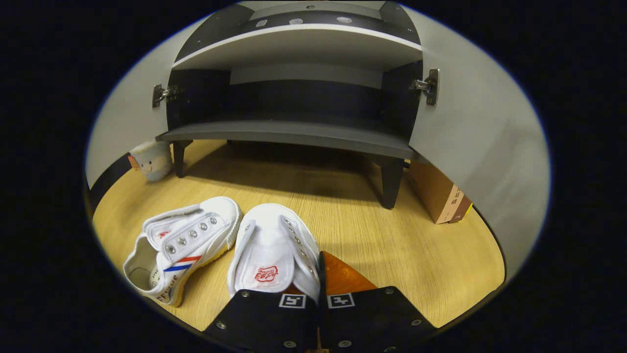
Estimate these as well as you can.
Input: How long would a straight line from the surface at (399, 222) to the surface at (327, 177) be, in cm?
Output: 18.5 centimeters
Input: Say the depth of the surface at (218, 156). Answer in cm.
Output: 37.7 centimeters
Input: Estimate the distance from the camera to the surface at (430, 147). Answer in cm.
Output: 14.8 centimeters
